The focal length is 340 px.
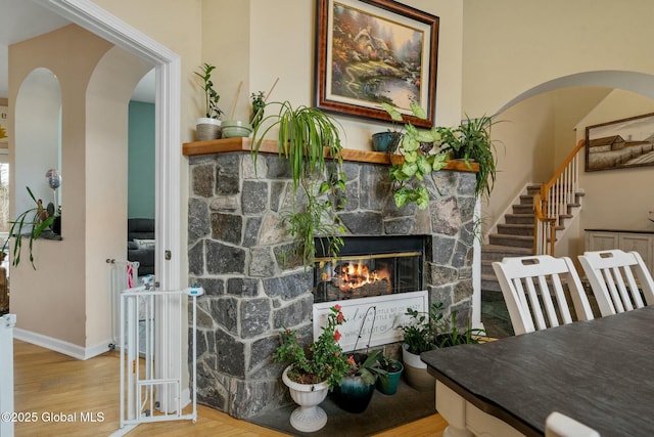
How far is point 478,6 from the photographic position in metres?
3.28

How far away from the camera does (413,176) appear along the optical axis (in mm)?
2385

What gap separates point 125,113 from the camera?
9.49ft

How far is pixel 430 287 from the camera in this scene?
2607 mm

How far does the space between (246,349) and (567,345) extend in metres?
1.52

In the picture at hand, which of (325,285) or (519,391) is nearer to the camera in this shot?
(519,391)

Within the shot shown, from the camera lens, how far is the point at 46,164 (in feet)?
10.2

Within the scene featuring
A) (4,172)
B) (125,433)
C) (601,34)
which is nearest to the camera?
(125,433)

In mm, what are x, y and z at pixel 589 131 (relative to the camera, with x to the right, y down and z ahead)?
(4258, -1411, 5457)

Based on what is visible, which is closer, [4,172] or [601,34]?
[601,34]

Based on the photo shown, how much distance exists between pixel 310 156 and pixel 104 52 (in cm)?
195

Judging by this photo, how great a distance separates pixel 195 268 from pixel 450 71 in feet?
8.13

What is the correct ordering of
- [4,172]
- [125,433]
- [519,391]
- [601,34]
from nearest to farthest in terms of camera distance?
[519,391], [125,433], [601,34], [4,172]

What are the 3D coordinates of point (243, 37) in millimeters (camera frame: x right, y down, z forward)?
(-499, -1083, 2012)

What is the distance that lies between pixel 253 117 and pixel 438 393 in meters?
1.68

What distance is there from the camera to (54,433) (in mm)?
1806

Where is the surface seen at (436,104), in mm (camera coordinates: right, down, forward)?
(893, -922, 2730)

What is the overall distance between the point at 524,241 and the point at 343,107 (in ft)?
14.3

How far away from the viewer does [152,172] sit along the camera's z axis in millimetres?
5484

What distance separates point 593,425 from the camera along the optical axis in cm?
67

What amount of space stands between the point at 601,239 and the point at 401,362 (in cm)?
431

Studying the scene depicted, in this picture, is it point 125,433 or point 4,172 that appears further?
point 4,172

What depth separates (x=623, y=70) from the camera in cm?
288
